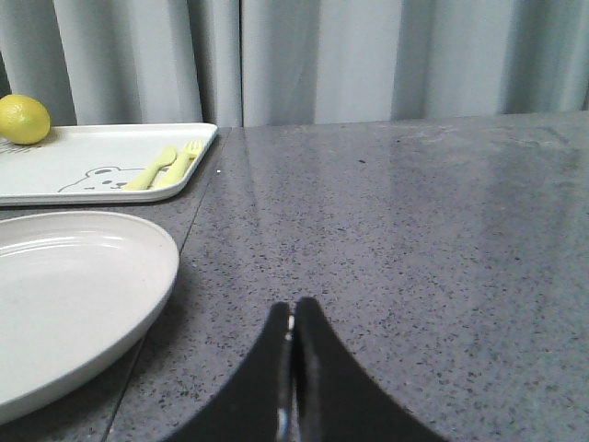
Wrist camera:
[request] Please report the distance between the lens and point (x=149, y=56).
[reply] 656 millimeters
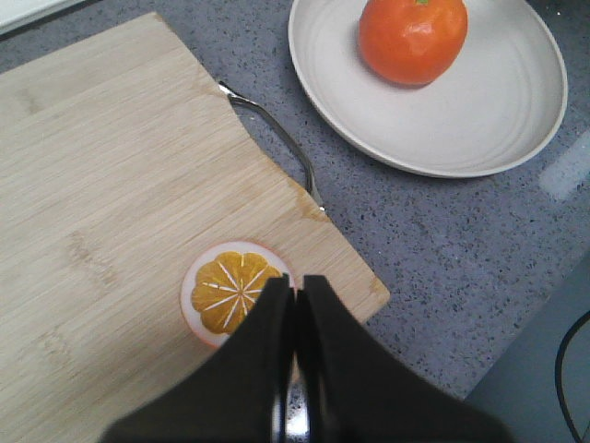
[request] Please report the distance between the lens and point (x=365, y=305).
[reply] 243 millimeters
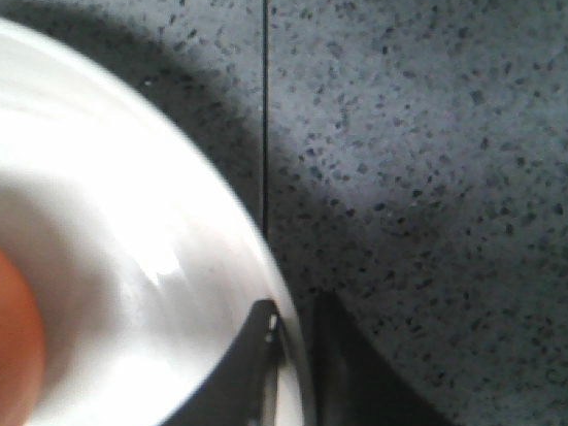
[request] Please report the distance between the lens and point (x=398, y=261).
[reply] 132 millimeters
